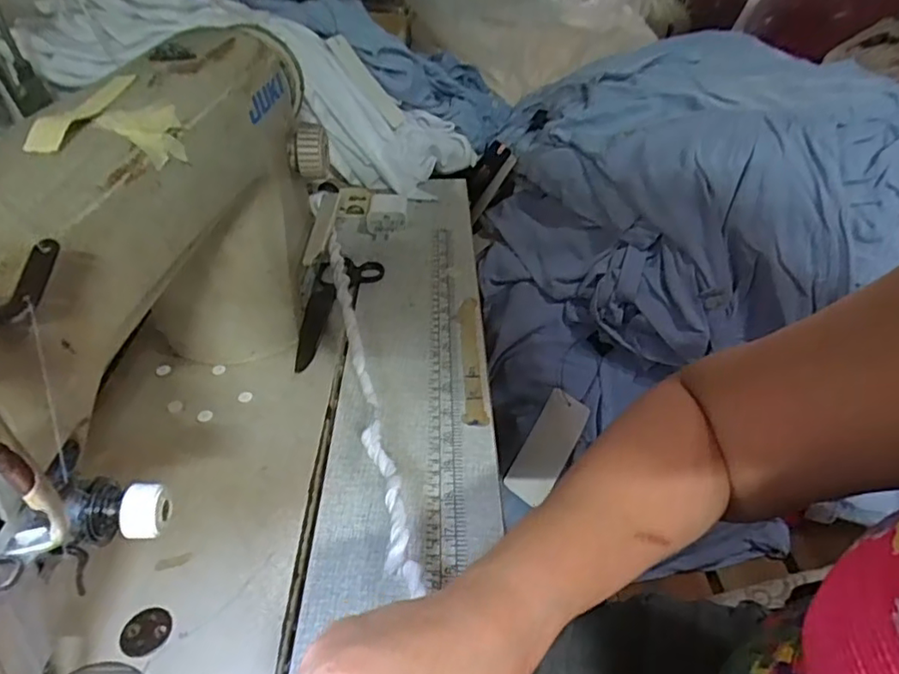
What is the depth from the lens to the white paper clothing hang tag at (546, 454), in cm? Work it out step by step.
Edges: (575, 399), (519, 499)
Real span across the view ≈ 11.8 cm
Span in pixels = √((575 − 519)² + (499 − 399)²) = 115 px
Focal length ≈ 590 px
Distance from the camera = focal length × real span / span in pixels = 590 × 11.8 / 115 = 60.5 cm
